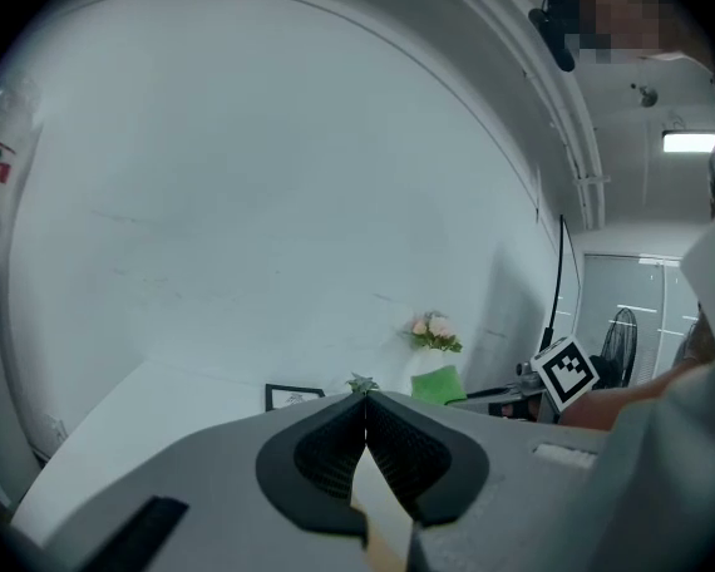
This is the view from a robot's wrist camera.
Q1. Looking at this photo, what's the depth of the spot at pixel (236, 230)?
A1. Around 38.9 cm.

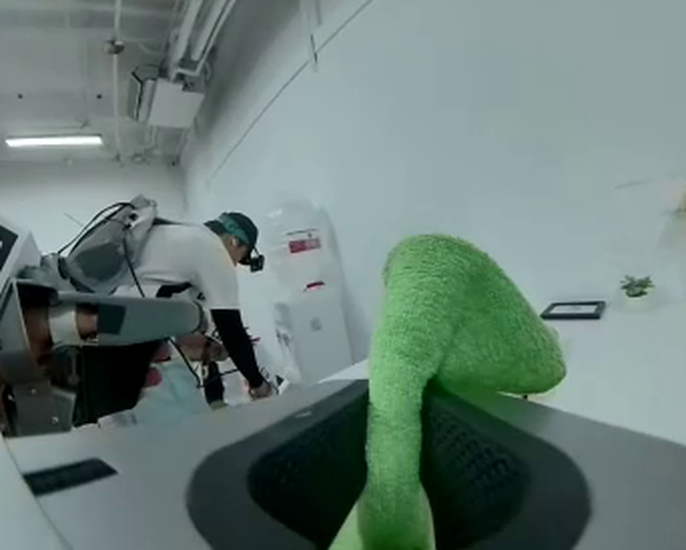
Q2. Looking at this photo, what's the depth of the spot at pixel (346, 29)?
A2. Around 126.7 cm.

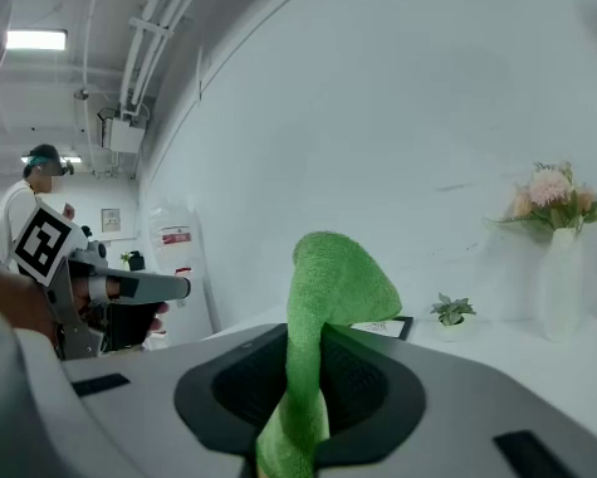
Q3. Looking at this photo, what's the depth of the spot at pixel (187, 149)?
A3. Around 132.4 cm.

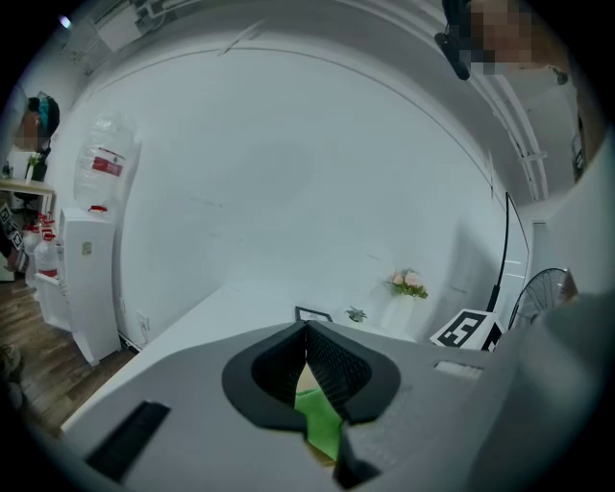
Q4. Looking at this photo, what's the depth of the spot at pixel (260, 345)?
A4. Around 6.7 cm.

